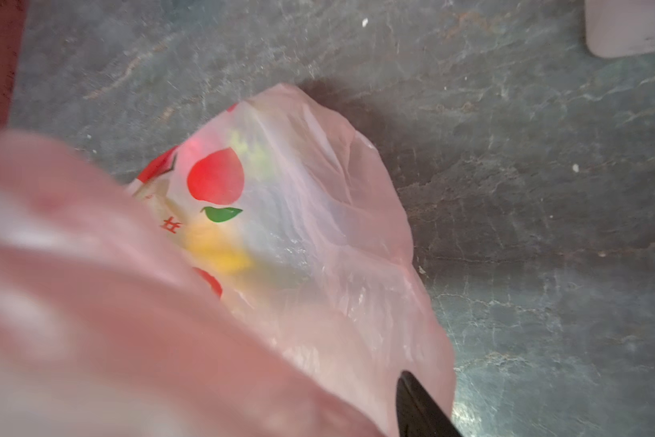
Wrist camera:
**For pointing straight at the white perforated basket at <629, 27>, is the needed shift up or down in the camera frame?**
up

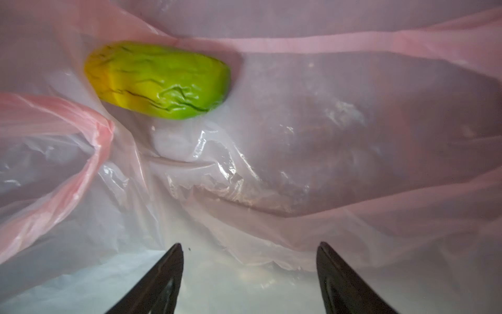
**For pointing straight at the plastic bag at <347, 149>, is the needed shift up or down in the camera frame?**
up

